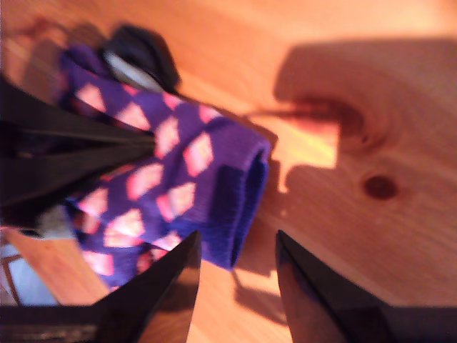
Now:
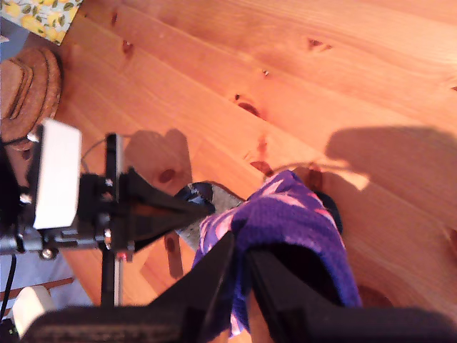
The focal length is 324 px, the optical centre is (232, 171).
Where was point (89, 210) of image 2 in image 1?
out of view
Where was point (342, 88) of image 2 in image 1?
out of view
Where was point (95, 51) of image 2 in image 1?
out of view
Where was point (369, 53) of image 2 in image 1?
out of view
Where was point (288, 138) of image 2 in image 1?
out of view
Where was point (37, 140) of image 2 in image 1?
out of view
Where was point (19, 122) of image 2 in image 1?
out of view
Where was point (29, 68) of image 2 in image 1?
out of view
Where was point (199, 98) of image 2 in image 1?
out of view
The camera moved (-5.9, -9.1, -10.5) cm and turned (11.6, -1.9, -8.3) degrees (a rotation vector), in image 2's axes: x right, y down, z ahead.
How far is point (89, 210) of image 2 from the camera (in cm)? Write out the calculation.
Match in image 1: out of view, so can't triangulate
Depth by eye ≈ 27.1 cm
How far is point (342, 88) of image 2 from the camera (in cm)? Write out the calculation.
Match in image 1: out of view, so can't triangulate
Depth by eye ≈ 30.4 cm
